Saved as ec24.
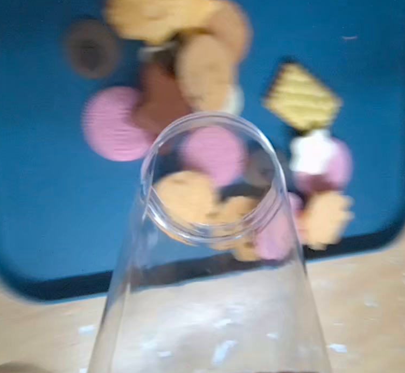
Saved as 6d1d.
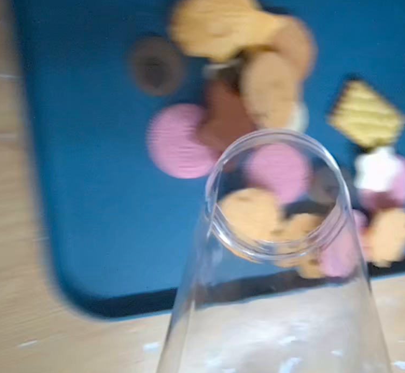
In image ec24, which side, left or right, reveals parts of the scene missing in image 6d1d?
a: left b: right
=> b
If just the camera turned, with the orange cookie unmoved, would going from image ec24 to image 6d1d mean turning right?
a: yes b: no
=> b
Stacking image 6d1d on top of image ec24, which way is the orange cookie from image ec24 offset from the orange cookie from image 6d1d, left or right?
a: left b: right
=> a
